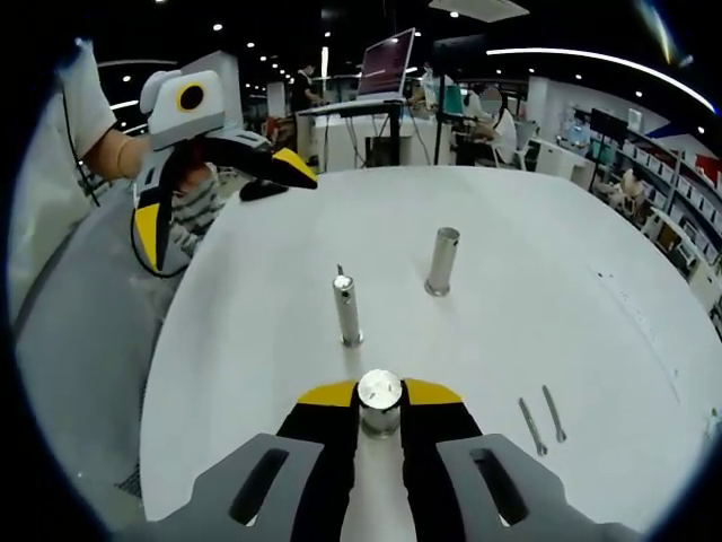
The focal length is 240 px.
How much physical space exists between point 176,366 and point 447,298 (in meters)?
0.270

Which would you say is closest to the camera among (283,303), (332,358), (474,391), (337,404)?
(337,404)

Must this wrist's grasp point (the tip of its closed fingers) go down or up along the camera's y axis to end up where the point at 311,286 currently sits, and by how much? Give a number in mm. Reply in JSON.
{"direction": "up", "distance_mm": 51}

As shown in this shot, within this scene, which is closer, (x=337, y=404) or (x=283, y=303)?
(x=337, y=404)

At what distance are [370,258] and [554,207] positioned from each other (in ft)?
1.551

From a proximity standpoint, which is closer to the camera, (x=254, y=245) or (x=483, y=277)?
(x=483, y=277)

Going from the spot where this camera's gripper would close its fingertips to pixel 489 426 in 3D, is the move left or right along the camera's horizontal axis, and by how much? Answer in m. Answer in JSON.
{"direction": "right", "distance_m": 0.076}

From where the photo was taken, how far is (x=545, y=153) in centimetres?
230.5

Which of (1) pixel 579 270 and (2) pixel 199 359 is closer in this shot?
(2) pixel 199 359

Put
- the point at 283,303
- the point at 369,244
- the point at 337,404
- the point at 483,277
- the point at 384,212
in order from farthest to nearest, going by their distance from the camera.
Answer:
the point at 384,212
the point at 369,244
the point at 483,277
the point at 283,303
the point at 337,404

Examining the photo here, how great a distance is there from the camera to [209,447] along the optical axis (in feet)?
0.351

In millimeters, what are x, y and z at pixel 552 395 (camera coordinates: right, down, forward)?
(144, 97, 134)

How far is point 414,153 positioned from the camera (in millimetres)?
1872

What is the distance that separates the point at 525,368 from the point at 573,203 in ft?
1.968

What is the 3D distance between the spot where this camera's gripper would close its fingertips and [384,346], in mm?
59

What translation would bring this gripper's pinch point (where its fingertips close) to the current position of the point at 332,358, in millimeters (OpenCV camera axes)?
(-36, 2, 50)

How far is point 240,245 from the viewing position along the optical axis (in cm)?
30.0

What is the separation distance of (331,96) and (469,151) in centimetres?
373.1

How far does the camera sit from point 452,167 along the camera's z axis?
582 mm

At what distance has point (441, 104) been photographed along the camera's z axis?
1.415 meters

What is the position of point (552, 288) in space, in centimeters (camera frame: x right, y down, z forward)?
(21.3, 1.5, 22.7)

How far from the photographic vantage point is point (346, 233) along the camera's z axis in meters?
0.314

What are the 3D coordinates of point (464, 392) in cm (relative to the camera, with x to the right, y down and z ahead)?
(6.6, 8.4, 15.0)

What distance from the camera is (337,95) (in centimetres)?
397.0

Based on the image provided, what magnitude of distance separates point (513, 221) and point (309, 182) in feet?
1.072

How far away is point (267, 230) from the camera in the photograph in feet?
1.069

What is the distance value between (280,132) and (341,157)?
9.489 feet
